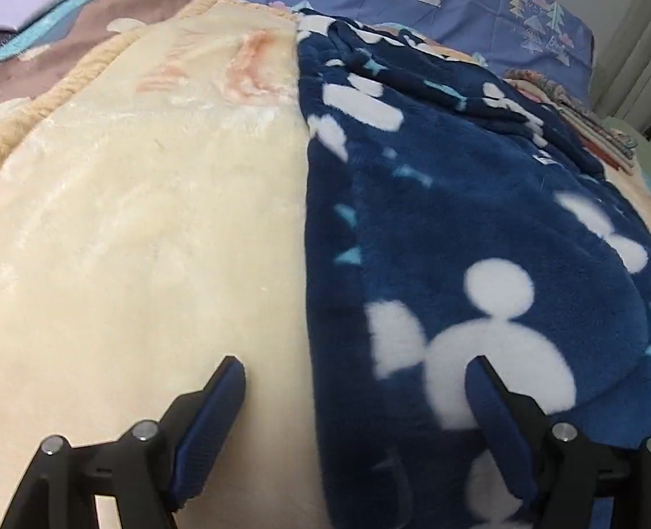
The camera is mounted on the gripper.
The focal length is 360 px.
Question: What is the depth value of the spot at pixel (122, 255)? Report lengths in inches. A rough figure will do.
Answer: 6 inches

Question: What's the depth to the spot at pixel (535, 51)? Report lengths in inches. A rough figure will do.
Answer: 39 inches

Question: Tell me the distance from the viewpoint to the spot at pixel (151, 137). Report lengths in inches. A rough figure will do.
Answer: 8 inches

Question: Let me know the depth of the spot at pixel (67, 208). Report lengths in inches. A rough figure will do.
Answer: 6 inches

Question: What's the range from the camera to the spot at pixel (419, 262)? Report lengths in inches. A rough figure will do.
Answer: 6 inches

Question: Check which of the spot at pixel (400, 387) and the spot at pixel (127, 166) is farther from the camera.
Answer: the spot at pixel (127, 166)

